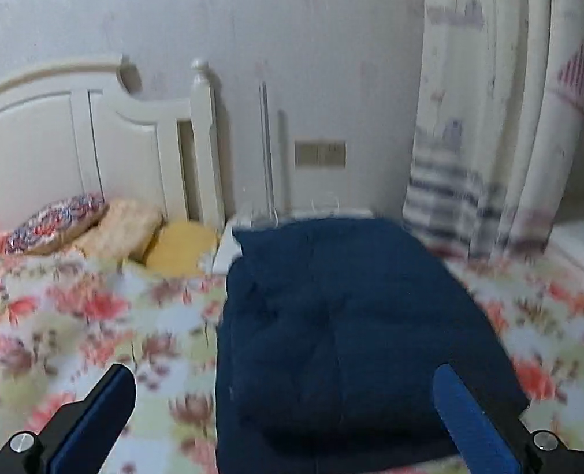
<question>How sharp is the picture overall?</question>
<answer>Rather soft and slightly blurry</answer>
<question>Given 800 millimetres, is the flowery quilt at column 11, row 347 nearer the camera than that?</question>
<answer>Yes.</answer>
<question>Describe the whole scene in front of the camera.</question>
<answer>A bed with a floral cover has a dark navy cloth draped over something in the middle. A white headboard and some small pillows or folded fabrics are on the left, and a pale patterned curtain hangs on the right against a plain grey-white wall. Two dark gripper fingers show at the bottom edges.</answer>
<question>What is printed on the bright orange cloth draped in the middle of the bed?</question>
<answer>The cloth draped in the middle is dark navy blue, not bright orange, and no print is visible on it.</answer>
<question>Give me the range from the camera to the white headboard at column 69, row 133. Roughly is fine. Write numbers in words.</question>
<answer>One thousand eighty-eight millimetres.</answer>
